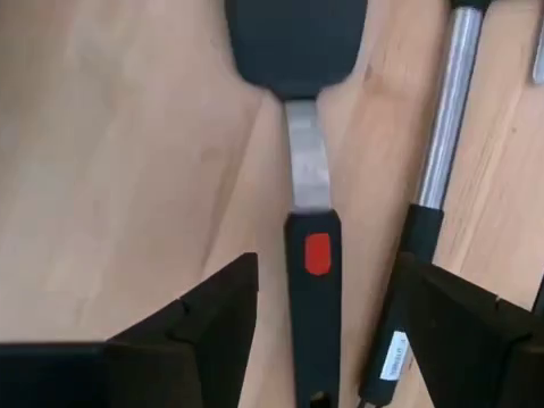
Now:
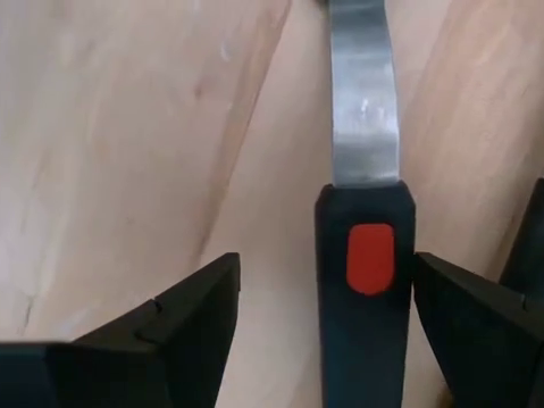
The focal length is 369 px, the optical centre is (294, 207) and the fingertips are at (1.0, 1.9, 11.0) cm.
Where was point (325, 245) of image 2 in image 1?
[291, 249]
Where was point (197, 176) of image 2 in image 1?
[203, 210]
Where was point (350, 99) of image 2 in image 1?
[301, 162]
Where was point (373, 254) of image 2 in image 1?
[319, 251]
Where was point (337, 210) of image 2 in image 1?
[297, 228]
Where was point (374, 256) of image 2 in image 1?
[320, 252]
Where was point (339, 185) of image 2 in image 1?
[297, 213]
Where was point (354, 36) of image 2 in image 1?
[301, 123]
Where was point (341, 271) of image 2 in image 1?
[301, 263]
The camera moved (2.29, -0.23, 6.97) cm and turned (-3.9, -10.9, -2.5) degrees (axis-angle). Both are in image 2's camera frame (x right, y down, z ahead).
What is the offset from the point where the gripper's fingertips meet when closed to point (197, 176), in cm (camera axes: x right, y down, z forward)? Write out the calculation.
Same point in image 1: (203, 210)
Lens distortion: small
Without the rotation = (203, 210) rotated by (3.9, 10.9, 2.5) degrees = (275, 183)
Disparity in x = 275 - 197 = 78 px
Pixels from centre = 275 - 294 = -19 px
Depth = (focal length · move right - pixels from centre · move ahead) / disparity = (369 · 2.29 - (-19) · 6.97) / 78 = (845.01 - (-132.43)) / 78 = 977.44 / 78 = 12.5 cm
Right of the camera = (x - centre x) · depth / focal length = (197 - 294) · 12.5 / 369 = -3.3 cm
Down from the camera = (y - centre y) · depth / focal length = (176 - 207) · 12.5 / 369 = -1.1 cm
Offset = (right, down, depth) - fingertips = (-3.3, -1.1, 12.5) - (1.0, 1.9, 11.0) = (-4.3, -3.0, 1.5) cm
Between the fingers? no
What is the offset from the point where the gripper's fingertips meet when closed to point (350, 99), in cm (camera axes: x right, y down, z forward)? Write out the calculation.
Same point in image 1: (301, 162)
Lens distortion: small
Without the rotation = (301, 162) rotated by (3.9, 10.9, 2.5) degrees = (375, 137)
Disparity in y = 137 - 99 = 38 px
Pixels from centre = 137 - 207 = -70 px
Depth = (focal length · move down - pixels from centre · move ahead) / disparity = (369 · (-0.23) - (-70) · 6.97) / 38 = (-84.87 - (-487.9)) / 38 = 403.03 / 38 = 10.6 cm
Right of the camera = (x - centre x) · depth / focal length = (350 - 294) · 10.6 / 369 = 1.6 cm
Down from the camera = (y - centre y) · depth / focal length = (99 - 207) · 10.6 / 369 = -3.1 cm
Offset = (right, down, depth) - fingertips = (1.6, -3.1, 10.6) - (1.0, 1.9, 11.0) = (0.6, -5.0, -0.4) cm
Between the fingers? no
